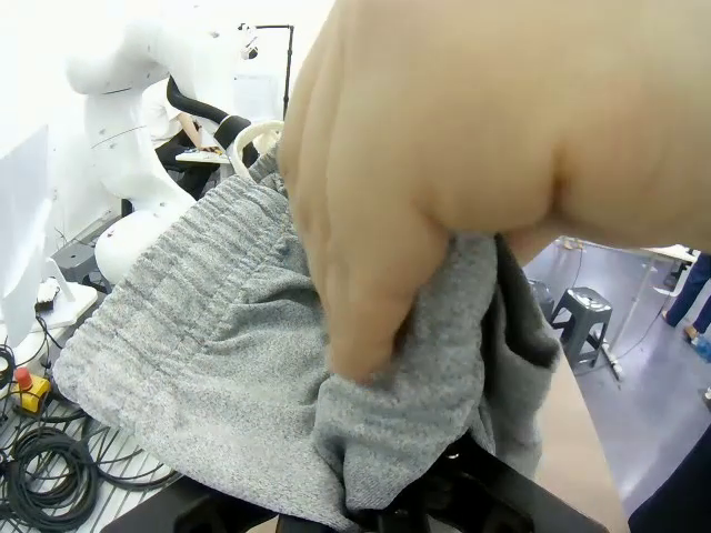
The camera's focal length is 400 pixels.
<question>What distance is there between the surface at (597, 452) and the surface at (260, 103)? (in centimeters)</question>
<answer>Roughly 238.5 centimeters.</answer>
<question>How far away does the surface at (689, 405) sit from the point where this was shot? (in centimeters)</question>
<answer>Roughly 180.4 centimeters.</answer>
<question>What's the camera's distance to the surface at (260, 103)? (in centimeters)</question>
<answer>Roughly 224.9 centimeters.</answer>
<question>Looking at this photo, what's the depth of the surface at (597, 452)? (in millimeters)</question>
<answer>Roughly 557 millimeters.</answer>
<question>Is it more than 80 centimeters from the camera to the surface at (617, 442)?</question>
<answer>Yep.</answer>
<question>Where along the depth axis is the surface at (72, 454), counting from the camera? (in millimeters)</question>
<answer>Roughly 553 millimeters.</answer>
